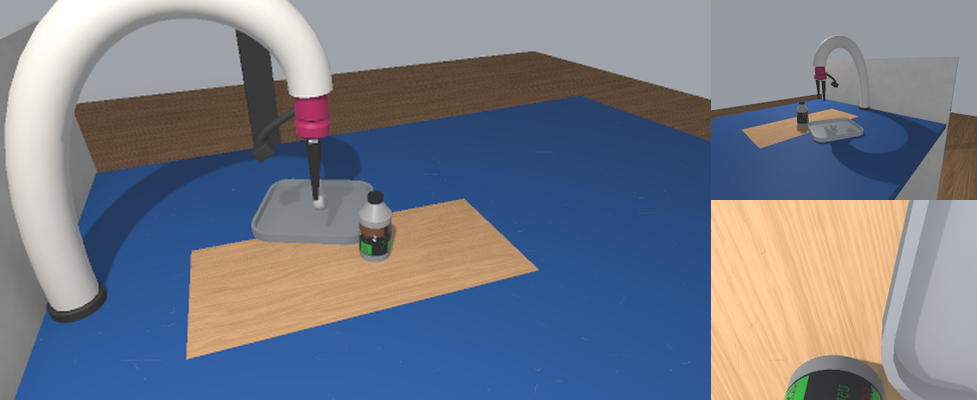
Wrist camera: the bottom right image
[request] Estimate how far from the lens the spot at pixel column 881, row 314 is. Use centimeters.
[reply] 25.4 cm
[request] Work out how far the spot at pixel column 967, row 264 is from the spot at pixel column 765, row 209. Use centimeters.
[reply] 11.1 cm
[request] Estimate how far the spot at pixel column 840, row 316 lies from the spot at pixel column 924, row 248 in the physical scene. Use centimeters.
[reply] 6.6 cm
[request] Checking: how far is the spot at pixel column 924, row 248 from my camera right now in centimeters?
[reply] 22.9 cm
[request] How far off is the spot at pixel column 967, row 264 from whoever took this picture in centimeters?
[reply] 23.1 cm
